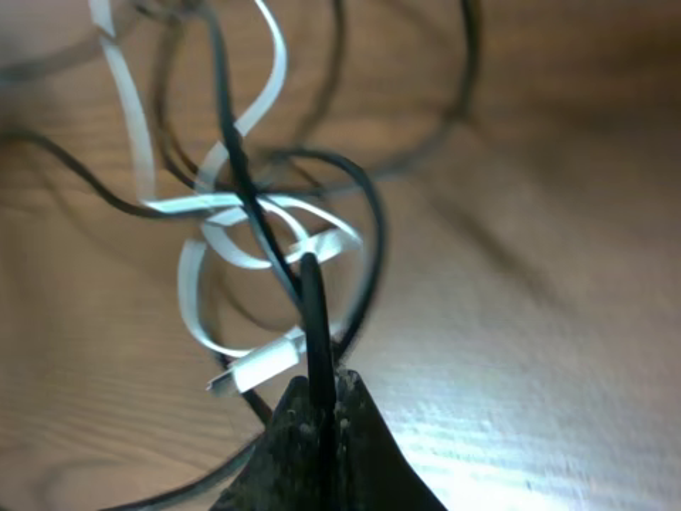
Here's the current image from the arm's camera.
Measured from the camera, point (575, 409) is 20.2 cm away.
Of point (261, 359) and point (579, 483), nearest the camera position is point (579, 483).
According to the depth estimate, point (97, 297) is 31.4 cm from the camera.
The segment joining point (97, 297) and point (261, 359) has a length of 14.0 cm.
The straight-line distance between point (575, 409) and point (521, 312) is 4.5 cm.
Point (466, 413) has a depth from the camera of 21.9 cm.
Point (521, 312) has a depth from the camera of 21.0 cm.
